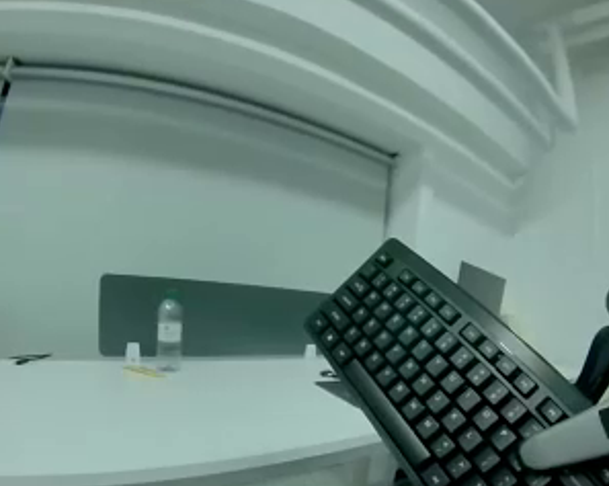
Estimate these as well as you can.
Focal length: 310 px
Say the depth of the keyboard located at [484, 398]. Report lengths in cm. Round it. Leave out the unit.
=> 18
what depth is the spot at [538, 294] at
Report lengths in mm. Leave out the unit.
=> 1692
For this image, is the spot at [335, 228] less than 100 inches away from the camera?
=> Yes.
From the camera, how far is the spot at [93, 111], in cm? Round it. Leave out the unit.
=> 108
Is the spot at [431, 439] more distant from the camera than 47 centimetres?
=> No.
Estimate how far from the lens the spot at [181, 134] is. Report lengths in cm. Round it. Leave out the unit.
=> 123
